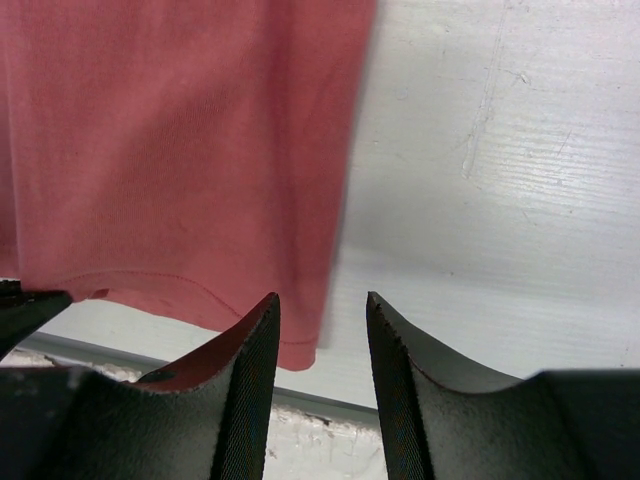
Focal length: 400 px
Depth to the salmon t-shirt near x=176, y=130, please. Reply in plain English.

The range from the camera to the salmon t-shirt is 15.4 centimetres.

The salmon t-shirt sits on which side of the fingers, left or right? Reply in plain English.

Compared with the jaws, the salmon t-shirt is off to the left.

